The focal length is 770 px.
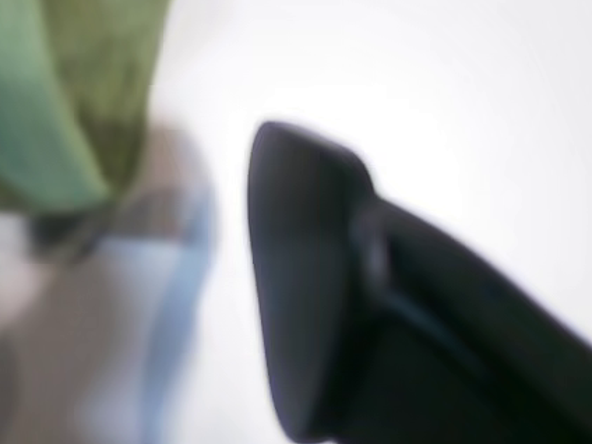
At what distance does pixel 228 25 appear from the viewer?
0.410 ft

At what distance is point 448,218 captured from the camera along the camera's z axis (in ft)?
0.465

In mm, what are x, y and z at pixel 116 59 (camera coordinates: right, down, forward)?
(-27, -25, 115)

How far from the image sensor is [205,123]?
4.87 inches

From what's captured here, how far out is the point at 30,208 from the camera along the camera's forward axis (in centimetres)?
11.0

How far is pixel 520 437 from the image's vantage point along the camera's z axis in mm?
69

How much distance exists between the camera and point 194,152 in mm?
123

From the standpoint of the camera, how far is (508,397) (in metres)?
0.070

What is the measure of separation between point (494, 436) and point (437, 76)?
0.266 feet

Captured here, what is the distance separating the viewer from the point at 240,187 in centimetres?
12.6

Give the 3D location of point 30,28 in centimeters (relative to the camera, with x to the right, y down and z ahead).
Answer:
(-3.6, -2.7, 9.9)

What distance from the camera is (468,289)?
79 millimetres

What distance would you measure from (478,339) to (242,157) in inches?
2.43

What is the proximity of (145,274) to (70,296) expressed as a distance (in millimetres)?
13

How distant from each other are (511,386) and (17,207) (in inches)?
2.80

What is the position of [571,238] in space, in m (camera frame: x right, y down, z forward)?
(0.045, 0.003, 0.151)

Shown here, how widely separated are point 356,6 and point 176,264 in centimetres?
5.2

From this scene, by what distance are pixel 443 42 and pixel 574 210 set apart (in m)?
0.038
